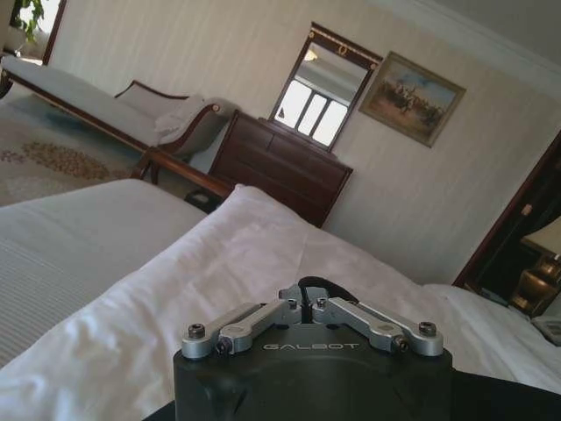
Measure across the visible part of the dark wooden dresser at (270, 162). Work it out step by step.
Physical size ≈ 109.1 cm
Edges: (224, 140), (337, 195)
Size in the image = √((337 − 224)² + (195 − 140)²) = 126 px
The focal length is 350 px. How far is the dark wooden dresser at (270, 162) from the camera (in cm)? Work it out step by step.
Distance = focal length × physical size ÷ size in the image = 350 × 109.1 ÷ 126 = 303.1 cm
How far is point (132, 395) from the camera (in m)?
0.396
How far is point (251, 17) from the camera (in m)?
3.164
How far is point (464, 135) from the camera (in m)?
3.203
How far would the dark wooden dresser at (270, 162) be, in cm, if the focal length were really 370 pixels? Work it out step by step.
Distance = focal length × physical size ÷ size in the image = 370 × 109.1 ÷ 126 = 320.4 cm
